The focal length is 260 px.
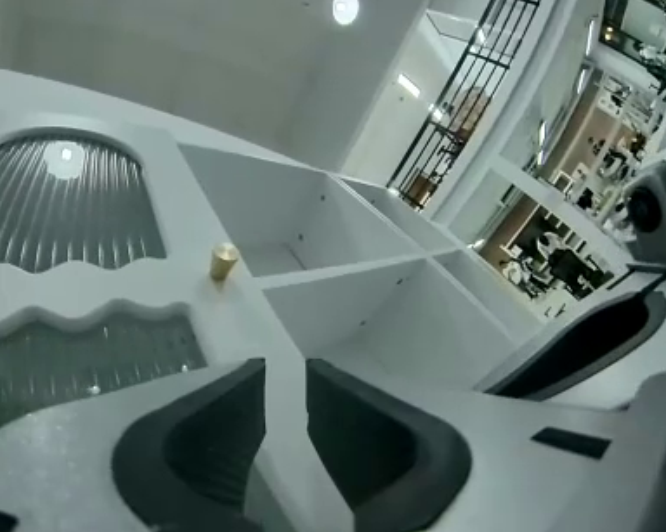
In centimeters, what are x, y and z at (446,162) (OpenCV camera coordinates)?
(210.1, -181.8, 440.7)

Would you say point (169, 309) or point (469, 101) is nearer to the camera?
point (169, 309)

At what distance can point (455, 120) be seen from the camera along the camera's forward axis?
3.868 m

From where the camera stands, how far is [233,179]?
466 millimetres

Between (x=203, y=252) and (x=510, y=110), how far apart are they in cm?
441.9

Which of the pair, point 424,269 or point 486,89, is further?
point 486,89

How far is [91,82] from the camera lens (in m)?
1.906

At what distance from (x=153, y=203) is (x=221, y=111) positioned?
13.691ft

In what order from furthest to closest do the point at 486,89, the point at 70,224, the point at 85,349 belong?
1. the point at 486,89
2. the point at 70,224
3. the point at 85,349

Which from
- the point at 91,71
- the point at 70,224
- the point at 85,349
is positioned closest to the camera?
the point at 85,349

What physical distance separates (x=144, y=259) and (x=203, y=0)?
13.233 ft

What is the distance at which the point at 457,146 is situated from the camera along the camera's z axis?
160.70 inches

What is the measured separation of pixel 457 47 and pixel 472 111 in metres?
1.809

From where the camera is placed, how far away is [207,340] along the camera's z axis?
140 millimetres

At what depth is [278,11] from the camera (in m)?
2.633

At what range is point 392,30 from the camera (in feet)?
11.533

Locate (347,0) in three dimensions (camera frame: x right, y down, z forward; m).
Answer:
(0.415, -4.148, 2.943)

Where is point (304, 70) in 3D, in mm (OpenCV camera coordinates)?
(-377, -3199, 3559)

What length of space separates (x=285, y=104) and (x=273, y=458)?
473.5 centimetres

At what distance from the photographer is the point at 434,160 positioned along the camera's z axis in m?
4.514

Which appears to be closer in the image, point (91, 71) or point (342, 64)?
point (91, 71)

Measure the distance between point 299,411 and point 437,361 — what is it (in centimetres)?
42.1

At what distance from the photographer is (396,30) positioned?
3515 mm
